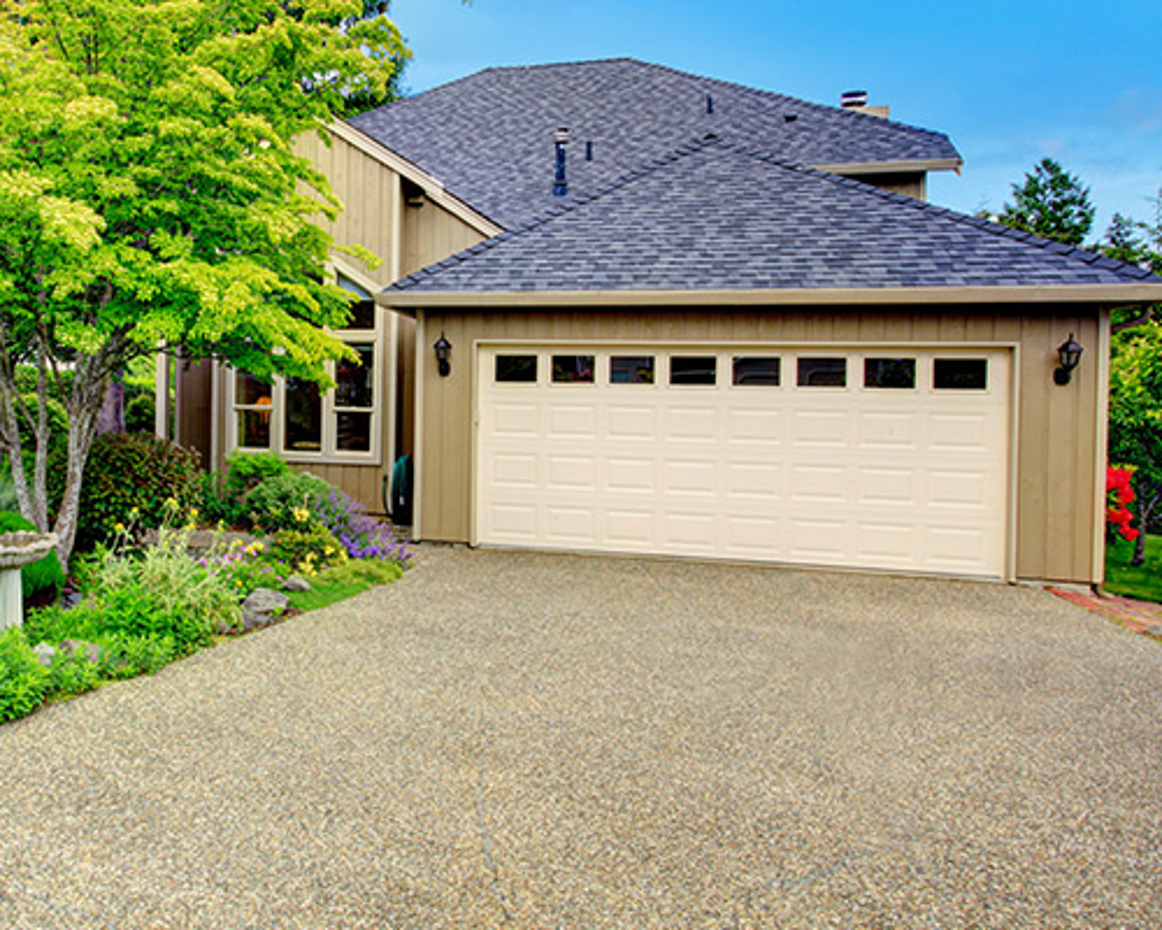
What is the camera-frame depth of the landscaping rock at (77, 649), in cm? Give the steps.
Opposite edges: (59, 644), (100, 656)
Real size across the line of sight ≈ 24.5 cm
Size in pixels = √((100 - 59)² + (656 - 644)²) = 43 px
Focal length ≈ 840 px
Depth = focal length × real size / size in pixels = 840 × 24.5 / 43 = 478.6 cm
